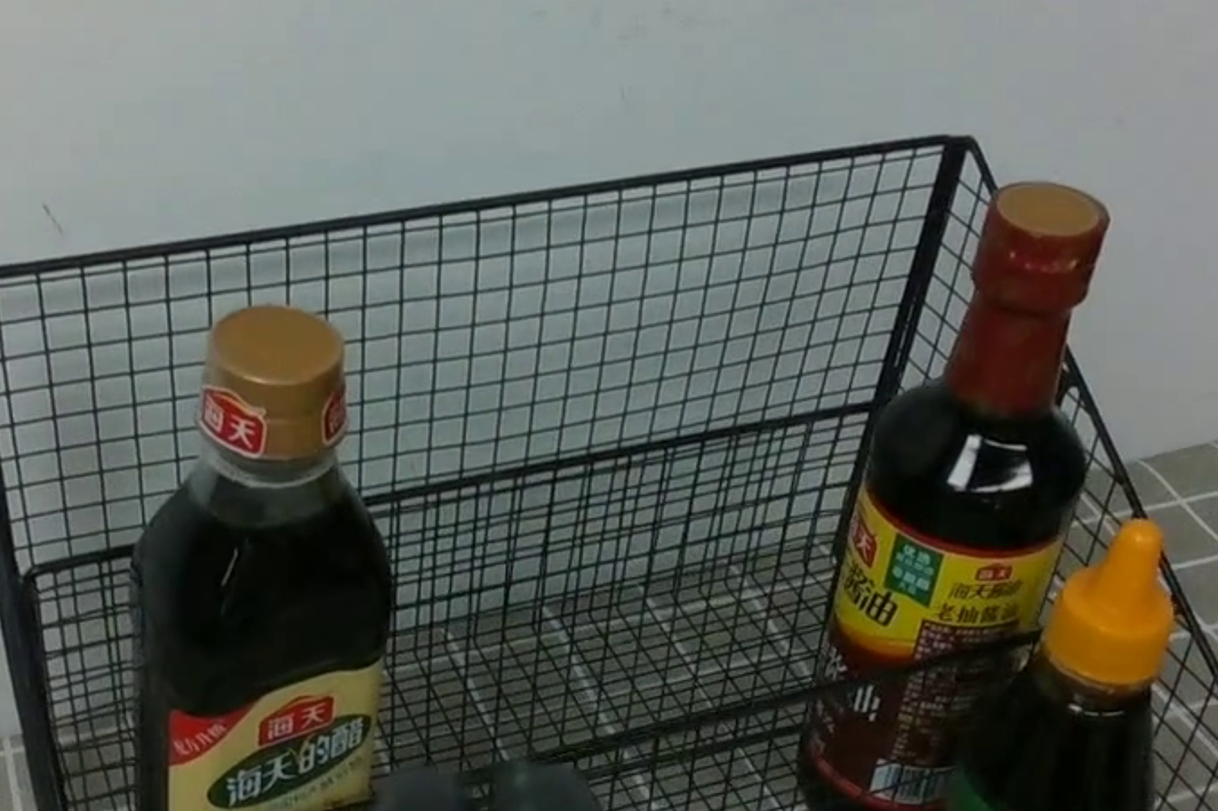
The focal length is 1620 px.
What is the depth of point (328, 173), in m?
0.55
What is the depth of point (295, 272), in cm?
56.3
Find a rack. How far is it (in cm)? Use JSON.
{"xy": [639, 340], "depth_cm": 64.6}
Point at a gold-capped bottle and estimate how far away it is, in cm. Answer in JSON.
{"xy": [265, 592], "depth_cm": 41.4}
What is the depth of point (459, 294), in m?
0.60
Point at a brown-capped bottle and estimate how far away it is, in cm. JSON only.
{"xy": [976, 454], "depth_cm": 49.3}
